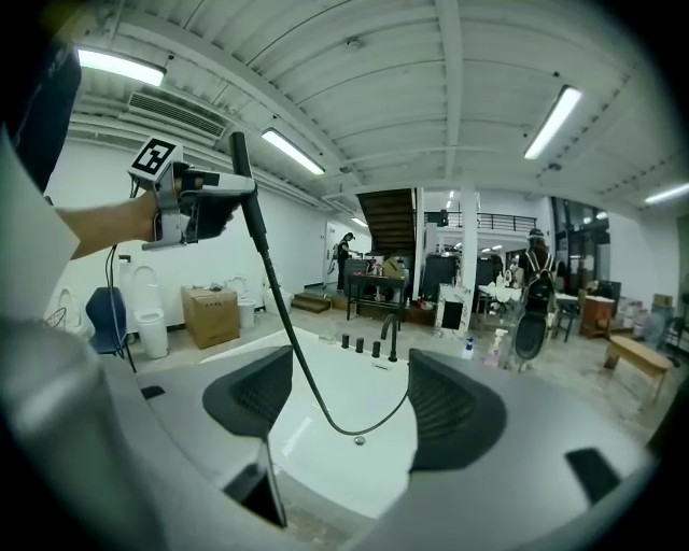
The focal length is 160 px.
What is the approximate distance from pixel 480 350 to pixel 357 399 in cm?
200.8

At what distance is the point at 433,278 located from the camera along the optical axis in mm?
2837

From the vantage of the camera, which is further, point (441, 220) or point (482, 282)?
point (441, 220)

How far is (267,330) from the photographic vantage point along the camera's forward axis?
2.266m

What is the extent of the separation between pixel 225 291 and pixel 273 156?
2332mm

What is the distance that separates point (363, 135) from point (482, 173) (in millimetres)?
2219

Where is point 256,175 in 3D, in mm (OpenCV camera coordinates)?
(-1540, -1667, 2338)

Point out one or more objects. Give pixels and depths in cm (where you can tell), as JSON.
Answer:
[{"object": "hose", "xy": [305, 370]}, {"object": "fittings", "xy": [375, 349], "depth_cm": 84.7}]

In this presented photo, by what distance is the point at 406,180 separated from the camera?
2.873 meters

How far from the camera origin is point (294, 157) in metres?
1.911

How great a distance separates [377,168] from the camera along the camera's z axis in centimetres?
272.3

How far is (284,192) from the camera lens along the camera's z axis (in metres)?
3.136

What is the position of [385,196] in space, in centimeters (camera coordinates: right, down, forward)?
(91.4, -178.8, 352.9)

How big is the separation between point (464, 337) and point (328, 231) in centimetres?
441.2

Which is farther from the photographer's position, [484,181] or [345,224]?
[345,224]

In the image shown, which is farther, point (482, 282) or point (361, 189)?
point (361, 189)

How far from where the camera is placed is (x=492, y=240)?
6.372 m

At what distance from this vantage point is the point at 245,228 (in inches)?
103.33
